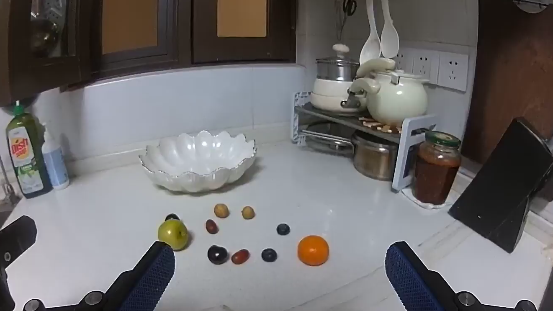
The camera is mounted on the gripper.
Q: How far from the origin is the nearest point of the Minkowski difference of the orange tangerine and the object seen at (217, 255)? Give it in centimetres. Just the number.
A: 10.1
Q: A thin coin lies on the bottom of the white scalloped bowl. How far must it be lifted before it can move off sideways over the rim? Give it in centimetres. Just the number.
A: 6.5
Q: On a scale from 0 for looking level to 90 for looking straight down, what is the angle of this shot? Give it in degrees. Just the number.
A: 21
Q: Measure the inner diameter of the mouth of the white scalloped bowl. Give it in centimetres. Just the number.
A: 26.6
